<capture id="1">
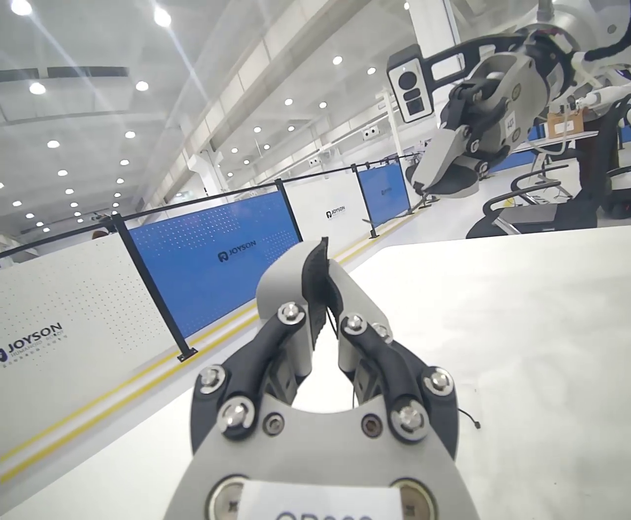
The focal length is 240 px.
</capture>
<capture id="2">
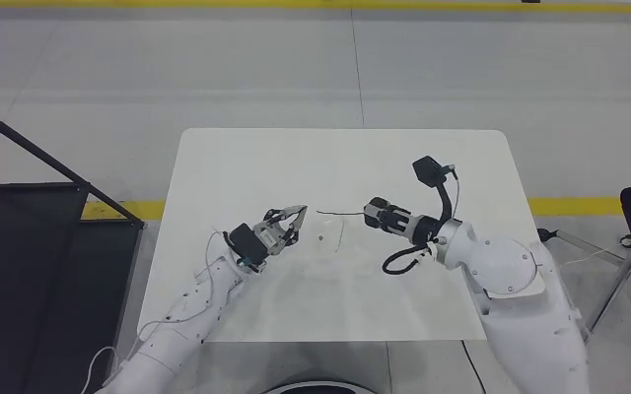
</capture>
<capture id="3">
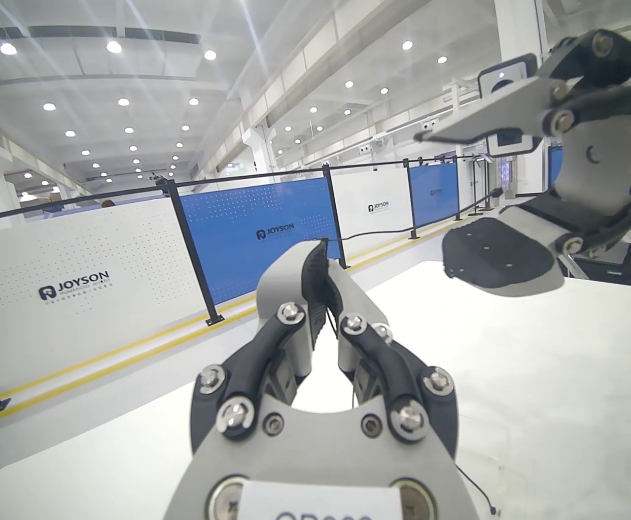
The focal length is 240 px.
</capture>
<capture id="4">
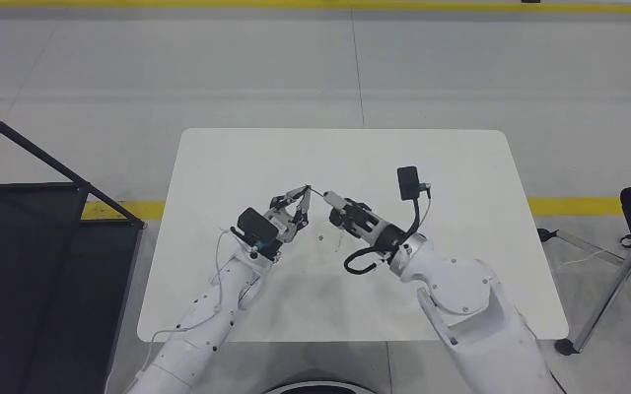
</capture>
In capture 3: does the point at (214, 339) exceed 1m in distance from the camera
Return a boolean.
True
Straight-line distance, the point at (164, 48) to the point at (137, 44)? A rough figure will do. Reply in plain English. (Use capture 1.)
Looks like 0.4m.
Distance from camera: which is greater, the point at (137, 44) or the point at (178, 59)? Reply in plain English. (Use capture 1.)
Probably the point at (178, 59).
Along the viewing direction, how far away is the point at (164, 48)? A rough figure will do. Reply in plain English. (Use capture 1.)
Roughly 3.3m.
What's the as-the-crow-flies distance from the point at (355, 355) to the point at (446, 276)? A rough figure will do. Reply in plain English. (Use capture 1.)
Estimated: 0.5m.
